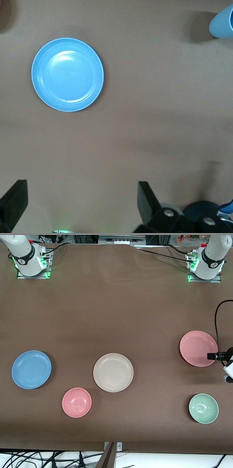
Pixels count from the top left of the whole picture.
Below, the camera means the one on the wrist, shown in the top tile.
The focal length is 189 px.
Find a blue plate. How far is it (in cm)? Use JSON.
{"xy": [67, 74], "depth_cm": 52.8}
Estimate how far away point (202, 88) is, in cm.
52.8
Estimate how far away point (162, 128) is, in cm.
56.2
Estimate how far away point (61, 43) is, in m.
0.502
